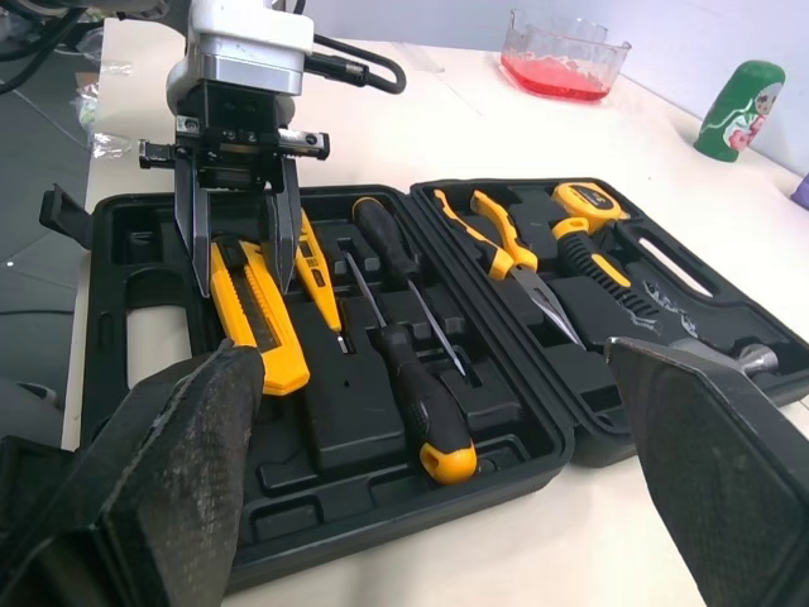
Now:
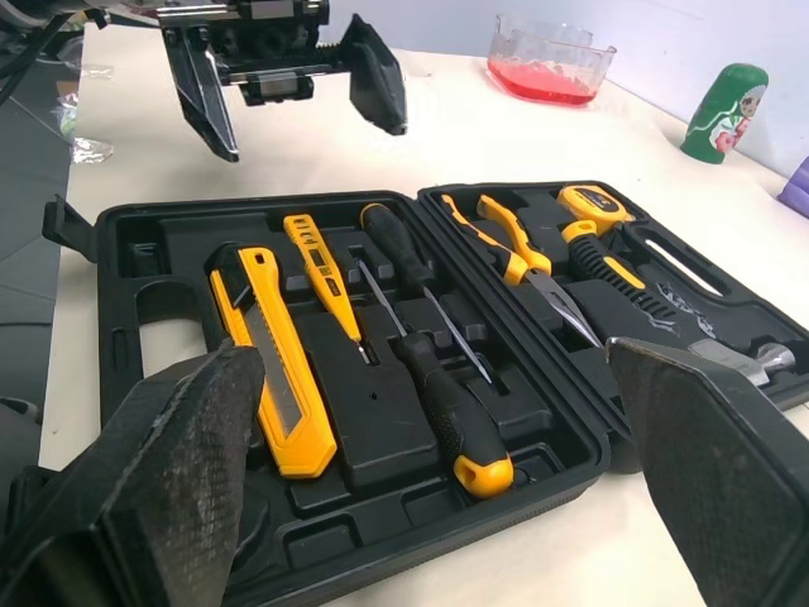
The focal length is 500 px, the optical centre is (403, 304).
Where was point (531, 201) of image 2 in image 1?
[525, 197]
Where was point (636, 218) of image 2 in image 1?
[631, 216]
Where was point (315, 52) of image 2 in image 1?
moved
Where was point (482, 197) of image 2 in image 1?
[475, 193]
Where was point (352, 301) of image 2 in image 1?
[335, 292]
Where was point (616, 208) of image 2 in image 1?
[610, 205]
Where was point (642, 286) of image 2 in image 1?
[628, 284]
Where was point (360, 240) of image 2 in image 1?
[350, 233]
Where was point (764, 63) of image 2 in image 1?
[781, 61]
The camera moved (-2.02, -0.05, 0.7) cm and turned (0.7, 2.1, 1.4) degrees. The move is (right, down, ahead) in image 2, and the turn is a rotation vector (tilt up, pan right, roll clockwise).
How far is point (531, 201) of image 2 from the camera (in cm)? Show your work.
Same point in image 1: (525, 197)
Lens distortion: small
With the camera's turn undone = (525, 197) rotated by (-0.7, -2.1, -1.4) degrees = (503, 202)
Shift in x = 503 - 531 = -28 px
Pixels from centre = 503 - 403 = 100 px
Depth = (focal length * move right - pixels from centre * move ahead) / shift = (500 * (-2.02) - 100 * 0.7) / (-28) = (-1010 - 70) / (-28) = -1080 / (-28) = 38.6 cm
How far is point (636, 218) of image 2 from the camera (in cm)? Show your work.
Same point in image 1: (631, 216)
Lens distortion: small
With the camera's turn undone = (631, 216) rotated by (-0.7, -2.1, -1.4) degrees = (607, 218)
Shift in x = 607 - 636 = -29 px
Pixels from centre = 607 - 403 = 204 px
Depth = (focal length * move right - pixels from centre * move ahead) / shift = (500 * (-2.02) - 204 * 0.7) / (-29) = (-1010 - 142.8) / (-29) = -1152.8 / (-29) = 39.8 cm
